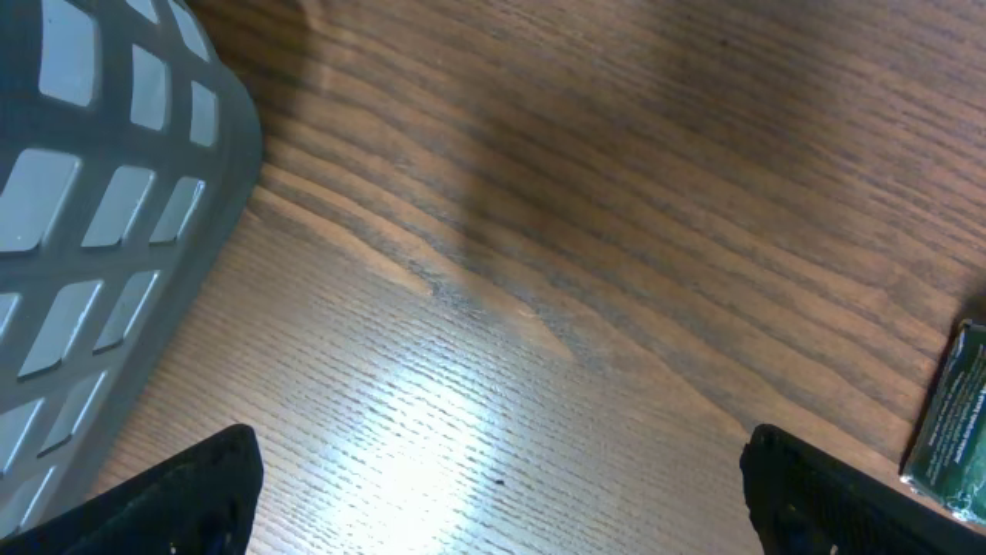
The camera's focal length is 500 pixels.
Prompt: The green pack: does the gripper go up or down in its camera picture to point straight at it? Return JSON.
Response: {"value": "down"}

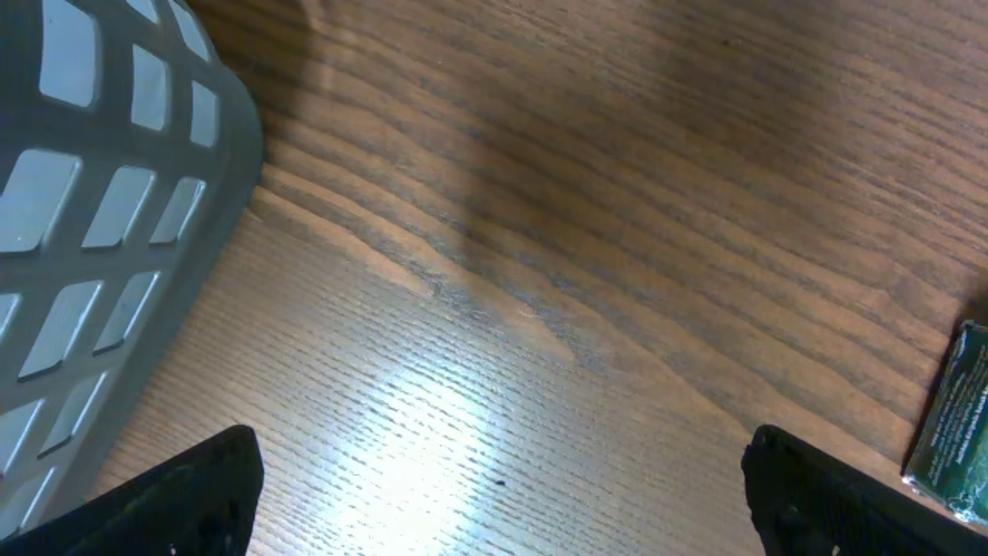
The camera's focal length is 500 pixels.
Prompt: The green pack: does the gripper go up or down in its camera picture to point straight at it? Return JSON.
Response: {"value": "down"}

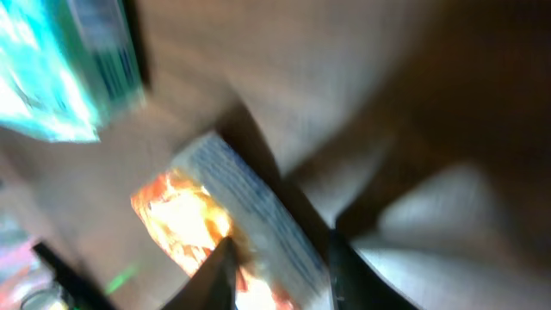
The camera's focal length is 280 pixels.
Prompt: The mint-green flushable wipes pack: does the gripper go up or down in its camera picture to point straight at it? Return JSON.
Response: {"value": "up"}

